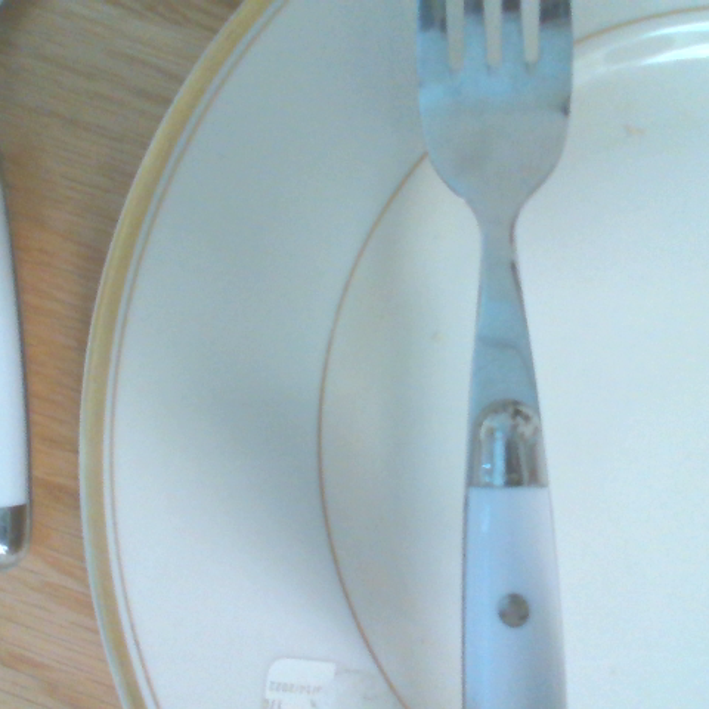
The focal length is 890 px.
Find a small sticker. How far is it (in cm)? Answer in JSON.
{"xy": [302, 684], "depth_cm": 18.6}
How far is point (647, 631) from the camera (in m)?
0.19
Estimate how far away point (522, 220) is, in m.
0.19
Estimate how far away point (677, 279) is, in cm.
19.2
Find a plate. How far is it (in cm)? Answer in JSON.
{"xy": [213, 370], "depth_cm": 17.8}
